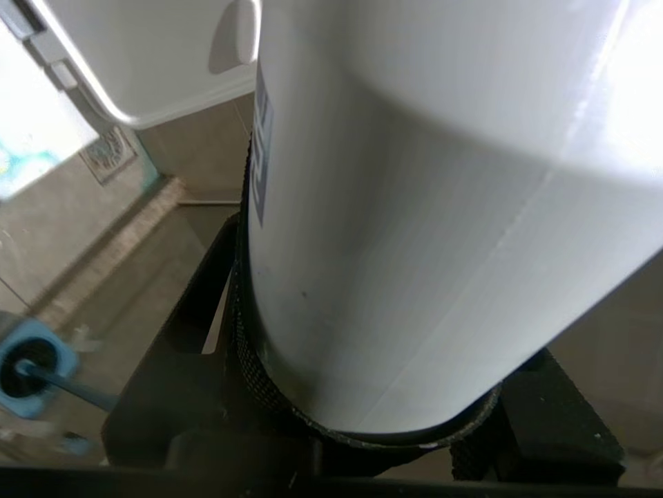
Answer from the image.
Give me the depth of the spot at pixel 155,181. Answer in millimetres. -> 918 mm
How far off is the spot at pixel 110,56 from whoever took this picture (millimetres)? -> 299 mm
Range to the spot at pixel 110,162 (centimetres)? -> 84.3 cm
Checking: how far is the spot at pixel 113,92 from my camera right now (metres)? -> 0.321 m
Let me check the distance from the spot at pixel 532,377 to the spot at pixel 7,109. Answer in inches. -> 15.1 in
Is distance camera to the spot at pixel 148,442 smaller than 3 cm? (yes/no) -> No
